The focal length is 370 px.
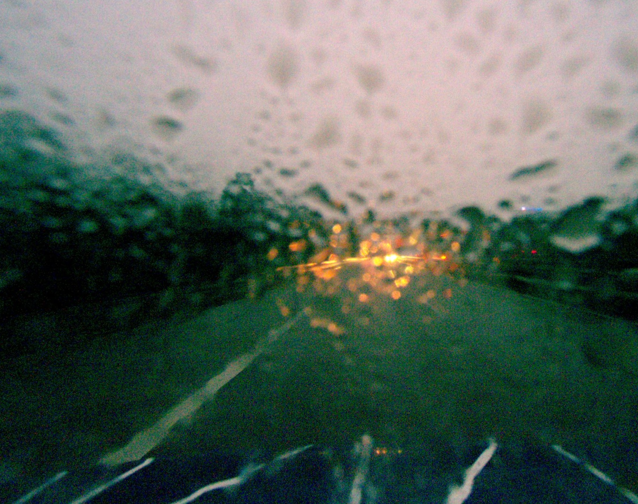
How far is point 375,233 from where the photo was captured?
55.7 meters

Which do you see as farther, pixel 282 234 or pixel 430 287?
pixel 282 234

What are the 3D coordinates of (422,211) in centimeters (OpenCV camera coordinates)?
(1478, -579, 5032)

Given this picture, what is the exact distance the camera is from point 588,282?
9468 mm

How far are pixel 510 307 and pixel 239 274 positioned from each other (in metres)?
31.6

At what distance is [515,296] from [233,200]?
71.5 m

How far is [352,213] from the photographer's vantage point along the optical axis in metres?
50.8

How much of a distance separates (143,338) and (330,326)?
461 cm

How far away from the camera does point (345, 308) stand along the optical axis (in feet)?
38.7

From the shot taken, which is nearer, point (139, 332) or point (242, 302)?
point (139, 332)

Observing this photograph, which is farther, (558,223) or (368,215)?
(558,223)

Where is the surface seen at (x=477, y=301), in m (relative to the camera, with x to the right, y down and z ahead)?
(5.13, 1.60, 11.19)

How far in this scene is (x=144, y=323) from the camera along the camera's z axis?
11.5 meters

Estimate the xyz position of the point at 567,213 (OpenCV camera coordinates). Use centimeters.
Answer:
(3642, -562, 4935)

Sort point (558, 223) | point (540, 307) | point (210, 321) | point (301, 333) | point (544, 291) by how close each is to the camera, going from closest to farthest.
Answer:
point (301, 333)
point (540, 307)
point (210, 321)
point (544, 291)
point (558, 223)

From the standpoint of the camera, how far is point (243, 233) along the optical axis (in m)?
53.6

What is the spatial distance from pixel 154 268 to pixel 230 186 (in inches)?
1958

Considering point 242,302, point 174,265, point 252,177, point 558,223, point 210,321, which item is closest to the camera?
point 210,321

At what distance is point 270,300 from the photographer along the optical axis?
617 inches

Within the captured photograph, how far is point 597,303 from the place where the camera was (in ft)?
31.3

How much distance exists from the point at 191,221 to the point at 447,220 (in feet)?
108

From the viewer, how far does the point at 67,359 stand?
798 cm

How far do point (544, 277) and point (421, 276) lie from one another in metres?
12.7
